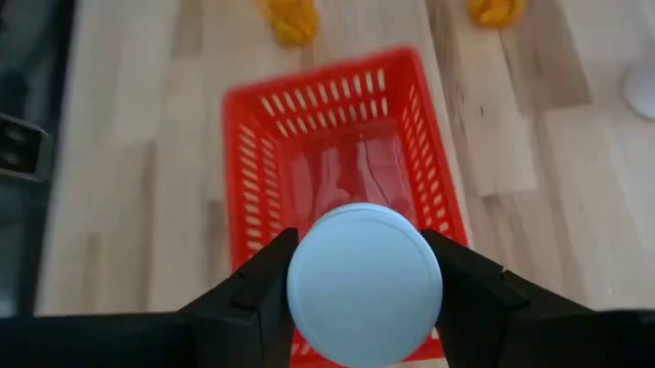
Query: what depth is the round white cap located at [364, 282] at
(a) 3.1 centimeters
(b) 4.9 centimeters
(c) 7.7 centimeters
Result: (c)
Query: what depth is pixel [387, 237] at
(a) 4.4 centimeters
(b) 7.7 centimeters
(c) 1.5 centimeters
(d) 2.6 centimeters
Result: (b)
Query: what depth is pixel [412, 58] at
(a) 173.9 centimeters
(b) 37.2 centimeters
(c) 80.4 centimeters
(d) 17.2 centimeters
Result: (d)
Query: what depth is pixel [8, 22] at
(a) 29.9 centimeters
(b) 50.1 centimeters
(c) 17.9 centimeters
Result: (a)
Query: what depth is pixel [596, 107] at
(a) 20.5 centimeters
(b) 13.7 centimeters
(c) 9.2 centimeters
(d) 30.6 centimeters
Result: (a)
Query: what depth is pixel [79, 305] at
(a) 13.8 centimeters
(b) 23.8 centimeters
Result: (b)
